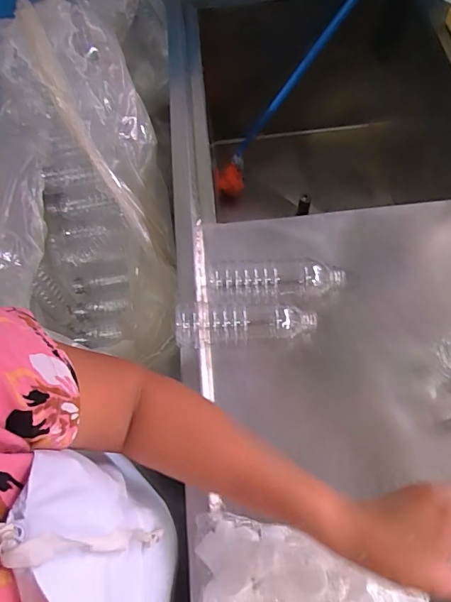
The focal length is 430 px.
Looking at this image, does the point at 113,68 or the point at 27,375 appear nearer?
the point at 27,375

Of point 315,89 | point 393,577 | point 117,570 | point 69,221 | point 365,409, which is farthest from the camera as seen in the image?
point 315,89

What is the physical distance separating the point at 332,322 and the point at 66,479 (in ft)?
1.301

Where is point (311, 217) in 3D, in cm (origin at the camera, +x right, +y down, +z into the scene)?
(12.4, -12.0, 61.9)

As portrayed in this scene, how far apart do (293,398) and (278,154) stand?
82.3 cm

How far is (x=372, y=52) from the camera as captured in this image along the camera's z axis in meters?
0.944

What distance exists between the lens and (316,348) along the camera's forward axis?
55.9 centimetres

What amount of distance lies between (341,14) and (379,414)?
816mm

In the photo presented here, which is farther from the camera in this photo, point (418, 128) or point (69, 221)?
point (418, 128)

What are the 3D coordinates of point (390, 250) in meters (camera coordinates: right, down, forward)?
(0.228, -0.070, 0.595)

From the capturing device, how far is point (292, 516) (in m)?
0.341

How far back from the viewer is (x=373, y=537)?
32.2 centimetres

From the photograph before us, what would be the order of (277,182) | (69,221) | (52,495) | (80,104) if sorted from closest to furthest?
(52,495)
(80,104)
(69,221)
(277,182)

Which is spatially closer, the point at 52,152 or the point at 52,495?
the point at 52,495

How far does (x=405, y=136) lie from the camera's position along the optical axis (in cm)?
109.8

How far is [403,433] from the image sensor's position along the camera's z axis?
0.526m

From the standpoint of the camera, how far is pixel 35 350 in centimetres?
28.8

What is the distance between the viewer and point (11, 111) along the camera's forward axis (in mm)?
728

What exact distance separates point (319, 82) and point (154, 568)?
0.977 m

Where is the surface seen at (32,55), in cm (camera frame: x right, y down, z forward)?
(-30.2, -38.3, 67.1)

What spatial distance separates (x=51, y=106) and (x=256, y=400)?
0.585 meters

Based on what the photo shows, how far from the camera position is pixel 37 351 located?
0.949 ft

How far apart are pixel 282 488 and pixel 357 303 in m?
0.308
